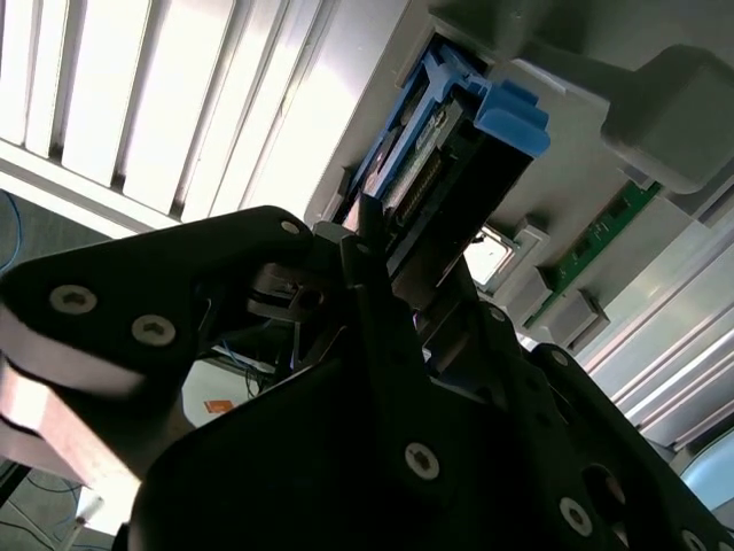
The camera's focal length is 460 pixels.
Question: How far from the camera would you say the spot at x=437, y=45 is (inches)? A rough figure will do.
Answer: 9

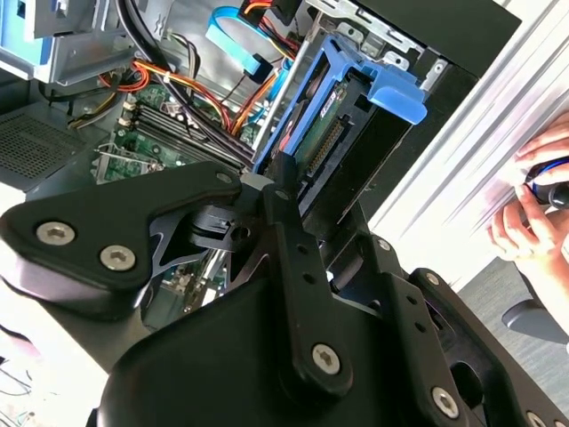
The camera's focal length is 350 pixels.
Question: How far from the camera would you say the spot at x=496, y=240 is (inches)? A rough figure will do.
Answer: 17

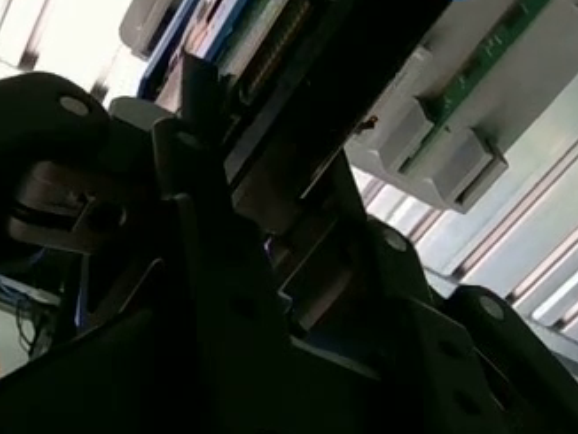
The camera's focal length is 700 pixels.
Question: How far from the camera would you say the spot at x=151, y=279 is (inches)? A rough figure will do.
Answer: 4

